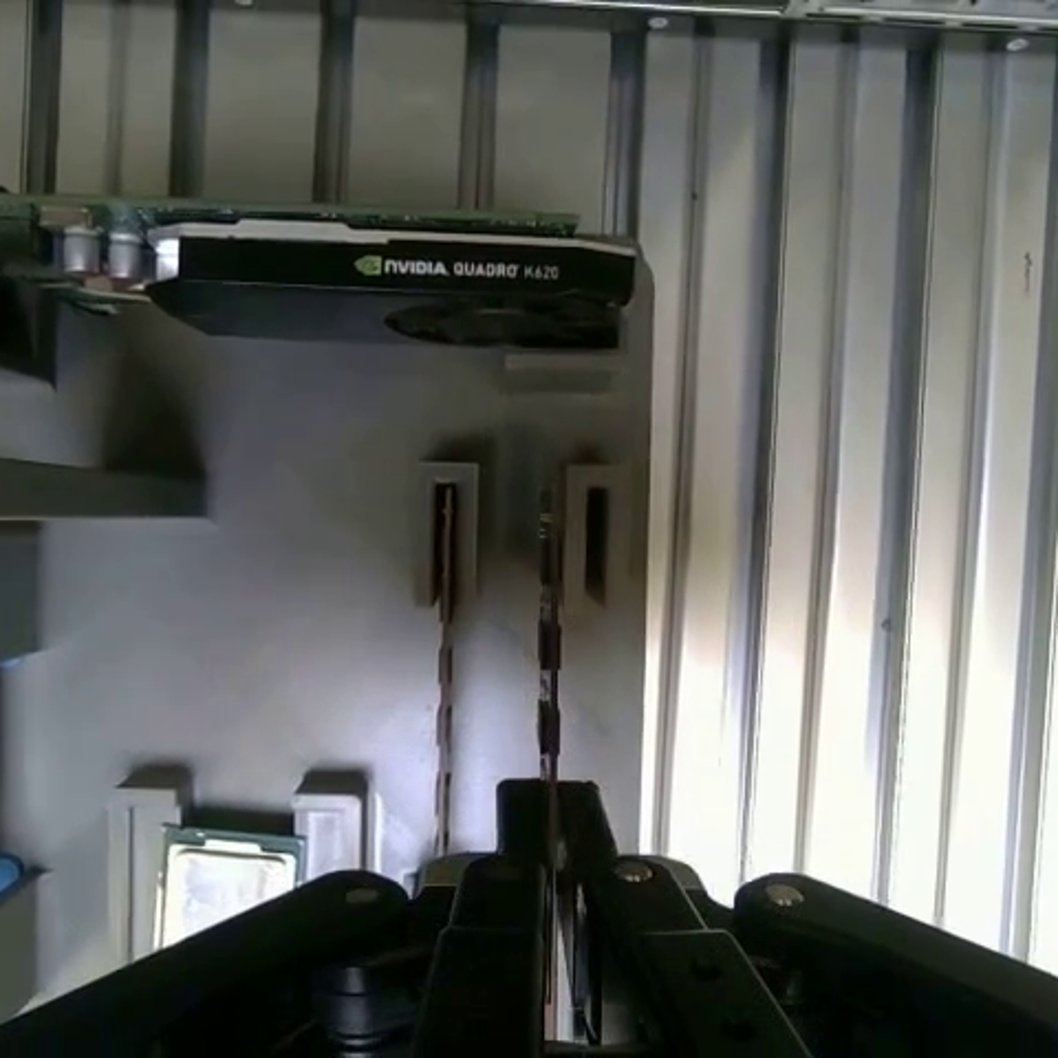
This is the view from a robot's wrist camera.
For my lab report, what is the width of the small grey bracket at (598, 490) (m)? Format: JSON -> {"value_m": 0.017}
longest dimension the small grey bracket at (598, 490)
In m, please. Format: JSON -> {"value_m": 0.038}
